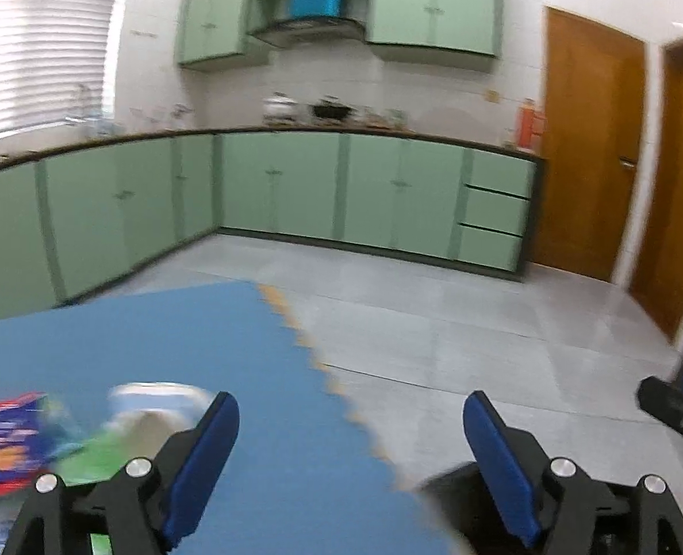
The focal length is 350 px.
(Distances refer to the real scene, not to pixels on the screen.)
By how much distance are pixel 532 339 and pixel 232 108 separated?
281.1cm

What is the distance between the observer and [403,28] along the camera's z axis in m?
1.737

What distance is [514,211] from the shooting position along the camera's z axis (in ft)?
6.052

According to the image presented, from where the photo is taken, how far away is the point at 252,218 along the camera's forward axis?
239.3 centimetres

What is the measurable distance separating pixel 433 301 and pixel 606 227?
1743 millimetres

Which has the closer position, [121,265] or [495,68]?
[121,265]

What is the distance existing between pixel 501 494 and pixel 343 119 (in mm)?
2427

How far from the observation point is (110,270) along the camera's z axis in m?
1.573

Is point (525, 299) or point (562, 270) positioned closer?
point (525, 299)

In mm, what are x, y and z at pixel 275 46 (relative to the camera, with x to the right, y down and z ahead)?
(-531, -1838, 2333)

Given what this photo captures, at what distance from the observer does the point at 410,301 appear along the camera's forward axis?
5.411 ft

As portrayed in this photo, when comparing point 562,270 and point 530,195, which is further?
point 562,270

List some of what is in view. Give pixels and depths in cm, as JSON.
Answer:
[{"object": "blue mat", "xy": [149, 334], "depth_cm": 35.8}]

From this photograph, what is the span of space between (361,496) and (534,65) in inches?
108.60

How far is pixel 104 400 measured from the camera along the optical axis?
25.5cm

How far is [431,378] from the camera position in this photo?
111.1cm

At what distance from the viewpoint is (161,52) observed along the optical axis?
2.047m

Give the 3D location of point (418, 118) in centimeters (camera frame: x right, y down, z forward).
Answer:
(53.9, -115.3, 233.2)
